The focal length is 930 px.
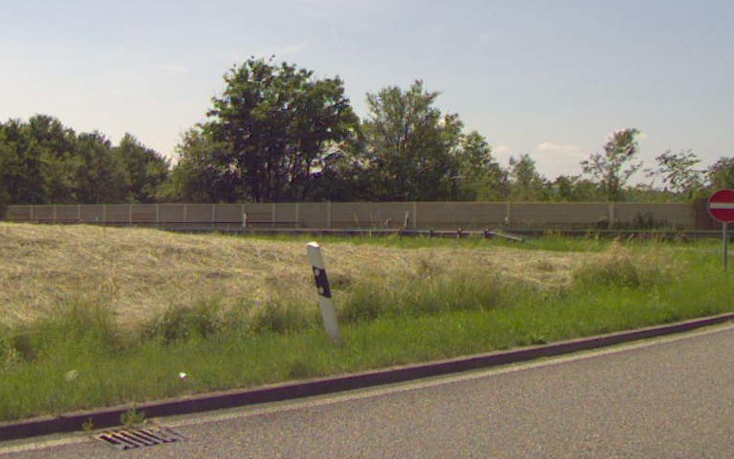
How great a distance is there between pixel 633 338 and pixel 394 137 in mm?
53463

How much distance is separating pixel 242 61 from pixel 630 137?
23.2 m

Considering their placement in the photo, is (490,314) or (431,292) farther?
(431,292)

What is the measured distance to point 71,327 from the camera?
8633 mm

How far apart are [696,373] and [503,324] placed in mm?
1887

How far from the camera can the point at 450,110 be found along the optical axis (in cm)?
6663

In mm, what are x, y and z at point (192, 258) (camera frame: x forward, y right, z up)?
(13597, -2570, -421)

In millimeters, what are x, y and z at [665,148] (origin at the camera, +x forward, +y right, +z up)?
(60234, 17206, 4733)

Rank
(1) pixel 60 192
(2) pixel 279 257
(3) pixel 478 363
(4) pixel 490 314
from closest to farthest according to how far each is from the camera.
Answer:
1. (3) pixel 478 363
2. (4) pixel 490 314
3. (2) pixel 279 257
4. (1) pixel 60 192

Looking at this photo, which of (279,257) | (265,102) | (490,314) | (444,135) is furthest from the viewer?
(444,135)

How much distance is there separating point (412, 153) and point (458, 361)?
5428 cm

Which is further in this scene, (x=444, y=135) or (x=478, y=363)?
(x=444, y=135)

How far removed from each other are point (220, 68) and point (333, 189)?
9959mm

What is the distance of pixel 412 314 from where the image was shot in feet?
31.3

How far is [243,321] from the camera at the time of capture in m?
9.07

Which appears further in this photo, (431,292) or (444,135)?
(444,135)

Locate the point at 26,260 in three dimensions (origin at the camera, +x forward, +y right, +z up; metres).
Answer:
(11.70, -4.44, -0.42)

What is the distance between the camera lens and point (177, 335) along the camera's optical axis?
951cm

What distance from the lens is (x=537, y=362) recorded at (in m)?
8.65

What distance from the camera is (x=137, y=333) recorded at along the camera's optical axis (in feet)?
30.0

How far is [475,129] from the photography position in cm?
6406

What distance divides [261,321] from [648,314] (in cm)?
446

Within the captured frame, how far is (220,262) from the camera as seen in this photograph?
1360 cm
